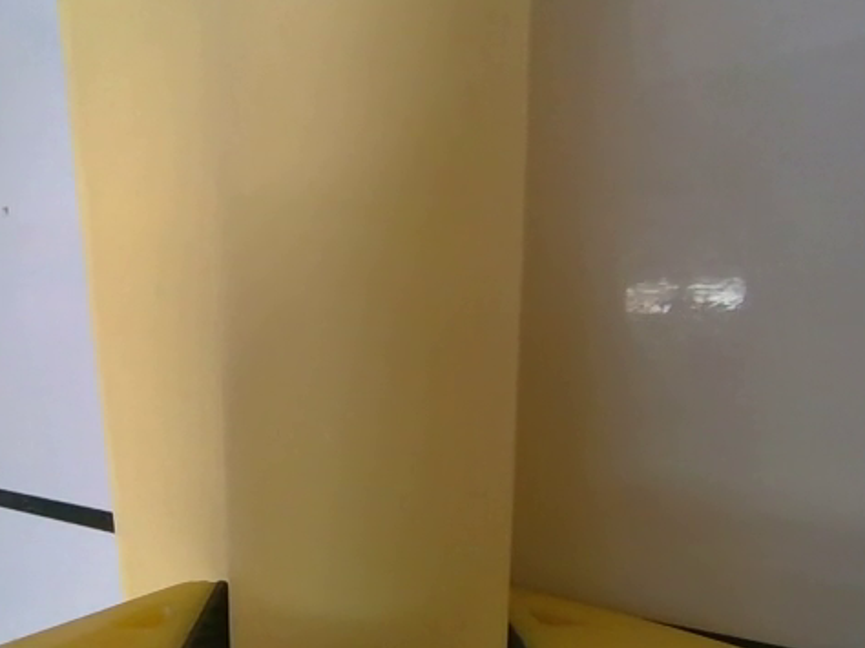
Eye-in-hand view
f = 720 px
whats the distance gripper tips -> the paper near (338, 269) 4.9cm
